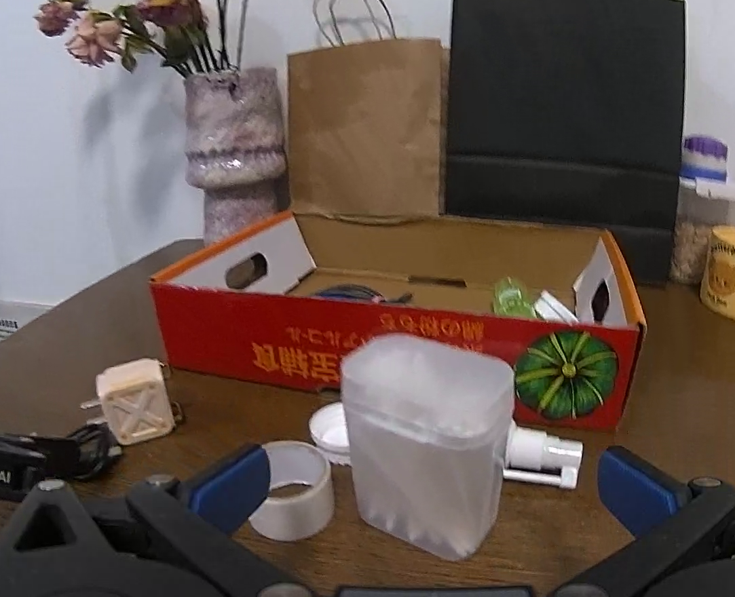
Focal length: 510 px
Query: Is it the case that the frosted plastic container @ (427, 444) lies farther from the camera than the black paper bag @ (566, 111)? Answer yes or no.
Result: no
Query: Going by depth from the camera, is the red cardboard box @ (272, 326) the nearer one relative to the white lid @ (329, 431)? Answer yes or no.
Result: no
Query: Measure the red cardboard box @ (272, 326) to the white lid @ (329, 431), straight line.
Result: ~8.5 centimetres
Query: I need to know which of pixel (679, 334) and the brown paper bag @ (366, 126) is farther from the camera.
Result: the brown paper bag @ (366, 126)
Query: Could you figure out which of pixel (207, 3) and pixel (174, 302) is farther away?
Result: pixel (207, 3)
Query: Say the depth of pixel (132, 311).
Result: ~49.3 centimetres
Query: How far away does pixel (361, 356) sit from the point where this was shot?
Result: ~20.4 centimetres
